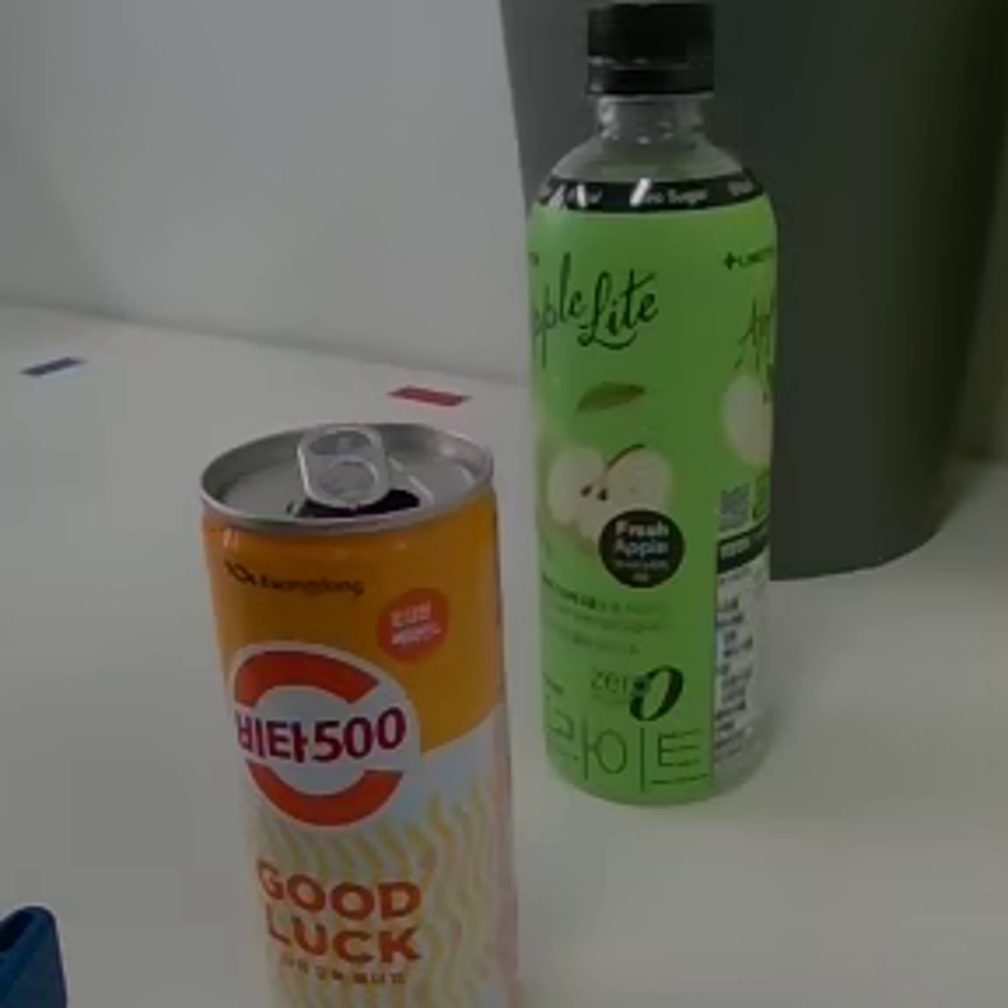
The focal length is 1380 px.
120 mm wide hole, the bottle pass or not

yes

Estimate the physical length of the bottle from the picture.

around 204 mm

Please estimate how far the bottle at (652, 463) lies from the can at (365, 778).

Estimated: 128 mm.

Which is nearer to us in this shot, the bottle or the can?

The can, by the look of it.

